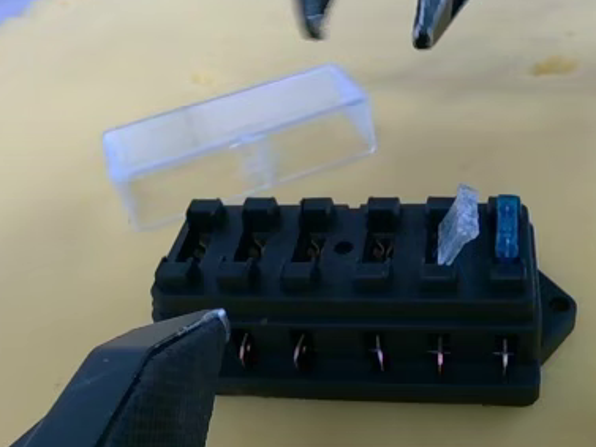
Measured from the camera, the blue fuse at (506, 231) is 13.8 cm away.
In camera coordinates, the tilted grey fuse at (462, 231) has a depth of 14.0 cm.
From the viewpoint of this photo, point (147, 242) is 21.2 cm away.
Point (171, 401) is at a depth of 8.0 cm.
The vector from point (171, 401) to the blue fuse at (506, 231) has a length of 8.9 cm.
